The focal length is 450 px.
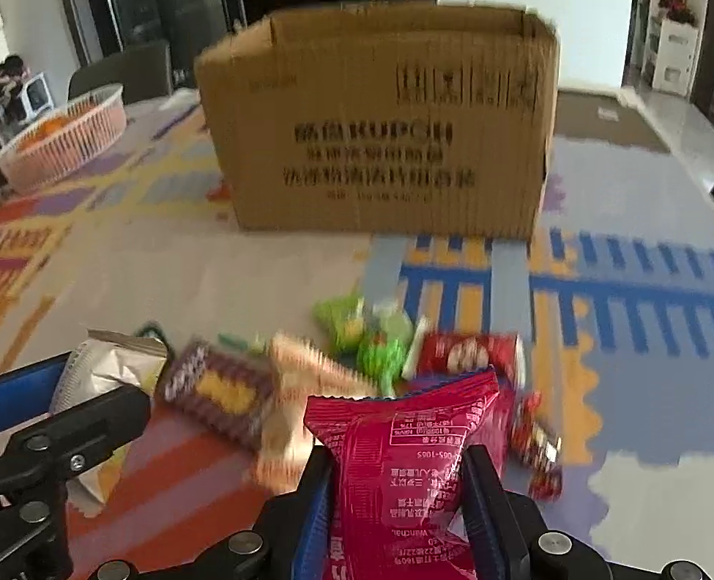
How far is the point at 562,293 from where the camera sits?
0.898 ft

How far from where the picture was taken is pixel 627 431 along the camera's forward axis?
0.644 feet

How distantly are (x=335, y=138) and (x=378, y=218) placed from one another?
0.071 meters

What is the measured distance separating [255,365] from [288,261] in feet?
0.339

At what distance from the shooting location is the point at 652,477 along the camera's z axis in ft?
0.574

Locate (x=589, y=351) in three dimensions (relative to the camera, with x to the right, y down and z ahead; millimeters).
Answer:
(136, 34, 237)

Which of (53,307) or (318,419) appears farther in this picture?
(53,307)

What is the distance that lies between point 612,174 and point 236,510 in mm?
419

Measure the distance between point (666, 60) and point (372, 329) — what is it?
3650 mm

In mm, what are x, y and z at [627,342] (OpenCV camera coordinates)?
(163, 29, 237)

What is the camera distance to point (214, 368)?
0.814ft

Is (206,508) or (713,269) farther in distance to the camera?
(713,269)

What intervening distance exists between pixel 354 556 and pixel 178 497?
6.12 inches

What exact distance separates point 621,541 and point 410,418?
0.468 ft

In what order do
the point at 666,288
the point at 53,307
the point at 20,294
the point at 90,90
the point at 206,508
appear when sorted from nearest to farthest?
the point at 206,508 < the point at 666,288 < the point at 53,307 < the point at 20,294 < the point at 90,90

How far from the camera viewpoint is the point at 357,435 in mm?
104

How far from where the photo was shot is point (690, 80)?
247.8cm

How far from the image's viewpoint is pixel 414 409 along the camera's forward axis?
11.2 cm

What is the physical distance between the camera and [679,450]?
181 millimetres

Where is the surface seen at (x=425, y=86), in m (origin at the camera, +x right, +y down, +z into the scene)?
(0.038, -0.120, 0.244)

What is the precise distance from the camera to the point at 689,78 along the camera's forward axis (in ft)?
8.116

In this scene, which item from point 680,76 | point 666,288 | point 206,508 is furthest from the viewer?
point 680,76

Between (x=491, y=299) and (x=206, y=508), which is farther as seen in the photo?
(x=491, y=299)
